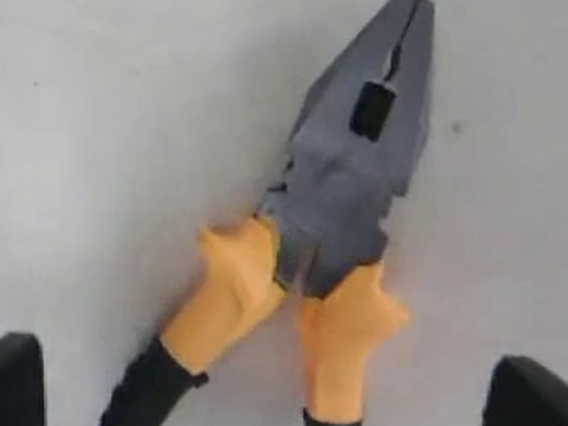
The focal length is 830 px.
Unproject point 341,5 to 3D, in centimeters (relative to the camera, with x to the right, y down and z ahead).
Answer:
(1.2, -4.5, 17.9)

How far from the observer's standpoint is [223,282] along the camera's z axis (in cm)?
16.6

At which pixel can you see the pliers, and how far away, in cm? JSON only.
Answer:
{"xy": [337, 207], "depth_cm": 16.7}

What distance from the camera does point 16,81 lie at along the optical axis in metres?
0.174

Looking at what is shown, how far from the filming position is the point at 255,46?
7.01 inches

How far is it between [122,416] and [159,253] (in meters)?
0.035

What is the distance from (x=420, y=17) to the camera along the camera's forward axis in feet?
0.548

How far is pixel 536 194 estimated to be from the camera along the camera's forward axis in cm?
18.6

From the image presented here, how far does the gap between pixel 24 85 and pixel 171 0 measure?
1.42 inches

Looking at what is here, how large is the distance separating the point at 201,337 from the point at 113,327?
2.4 centimetres

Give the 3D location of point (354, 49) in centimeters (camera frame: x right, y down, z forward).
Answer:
(1.4, -3.3, 16.7)

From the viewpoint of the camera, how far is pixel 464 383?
7.37 inches

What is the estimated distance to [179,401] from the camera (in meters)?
0.182

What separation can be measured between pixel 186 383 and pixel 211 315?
0.016 meters

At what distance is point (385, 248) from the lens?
0.553ft
